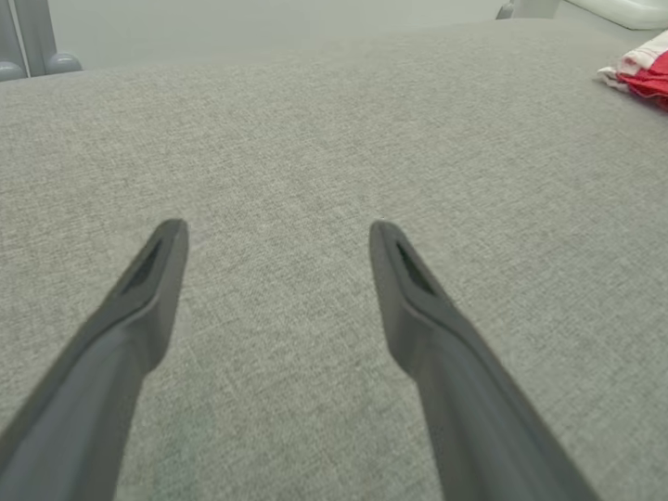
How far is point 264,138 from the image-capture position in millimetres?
219

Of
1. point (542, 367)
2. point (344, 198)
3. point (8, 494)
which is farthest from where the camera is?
point (344, 198)

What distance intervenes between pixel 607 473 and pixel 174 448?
0.121m

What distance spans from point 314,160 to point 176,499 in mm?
150

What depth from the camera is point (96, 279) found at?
141mm

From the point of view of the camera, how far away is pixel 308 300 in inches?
6.12

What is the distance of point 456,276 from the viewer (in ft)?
0.590

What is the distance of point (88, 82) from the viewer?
0.244m

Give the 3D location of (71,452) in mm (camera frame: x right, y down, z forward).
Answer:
(-34, 26, 56)

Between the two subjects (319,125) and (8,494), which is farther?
(319,125)

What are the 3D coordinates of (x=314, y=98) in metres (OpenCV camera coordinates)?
(-0.012, -0.090, 0.262)

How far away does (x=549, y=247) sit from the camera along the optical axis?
8.07 inches

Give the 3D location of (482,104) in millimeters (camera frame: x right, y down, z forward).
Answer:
(93, -93, 295)

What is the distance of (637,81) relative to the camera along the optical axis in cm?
35.1

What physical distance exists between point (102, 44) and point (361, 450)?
0.591 meters

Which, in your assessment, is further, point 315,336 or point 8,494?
point 315,336

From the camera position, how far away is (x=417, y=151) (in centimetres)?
23.7

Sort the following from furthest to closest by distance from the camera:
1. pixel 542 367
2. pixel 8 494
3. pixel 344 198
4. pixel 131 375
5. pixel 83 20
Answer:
pixel 83 20, pixel 344 198, pixel 542 367, pixel 131 375, pixel 8 494

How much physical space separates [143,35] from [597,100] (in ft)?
1.696

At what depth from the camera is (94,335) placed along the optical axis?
6.9 centimetres

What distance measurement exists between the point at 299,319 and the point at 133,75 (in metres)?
0.205

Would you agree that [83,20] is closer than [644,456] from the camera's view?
No

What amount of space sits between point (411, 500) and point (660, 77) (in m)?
0.361
